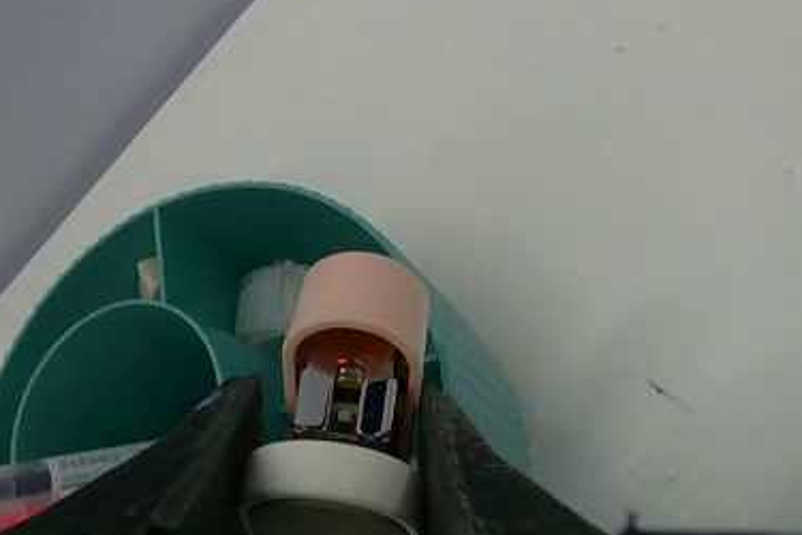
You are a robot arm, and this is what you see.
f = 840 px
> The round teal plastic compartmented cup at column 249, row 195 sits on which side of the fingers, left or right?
Left.
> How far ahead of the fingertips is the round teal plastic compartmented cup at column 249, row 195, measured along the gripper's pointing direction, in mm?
93 mm.
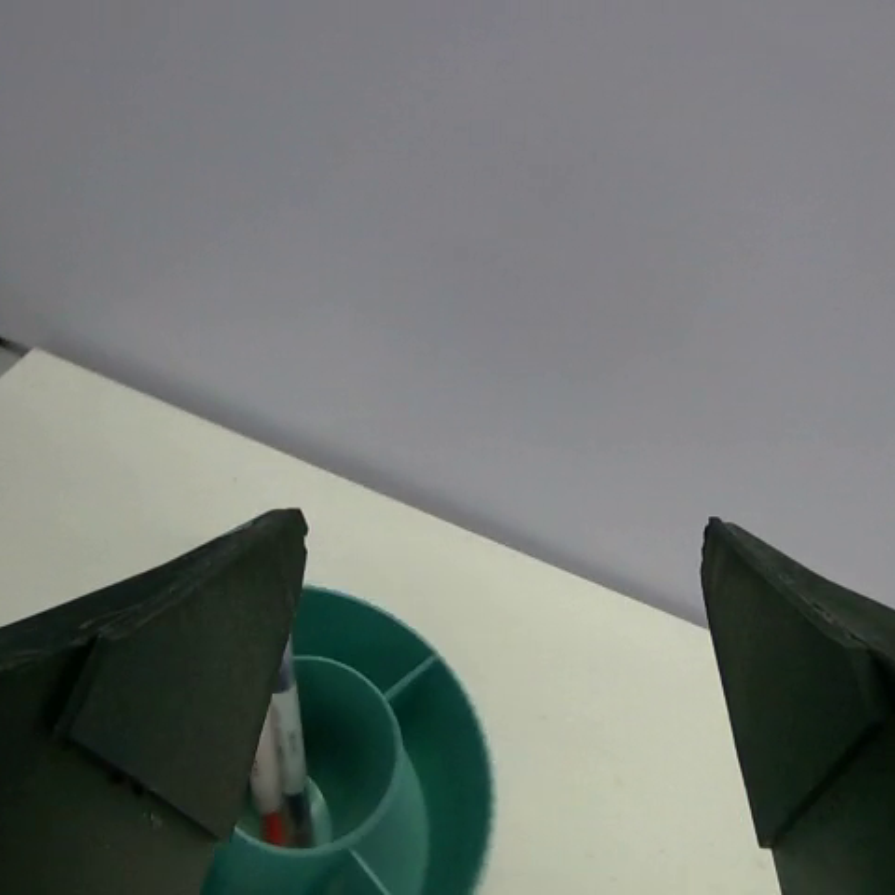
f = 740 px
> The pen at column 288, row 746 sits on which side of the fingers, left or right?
Left.
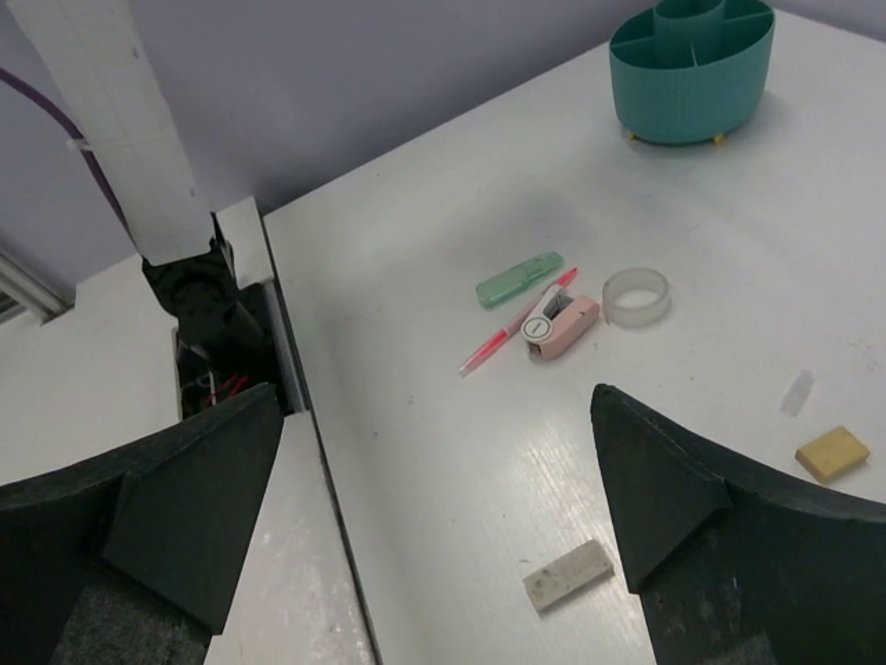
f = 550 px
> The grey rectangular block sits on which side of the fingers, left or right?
Right.
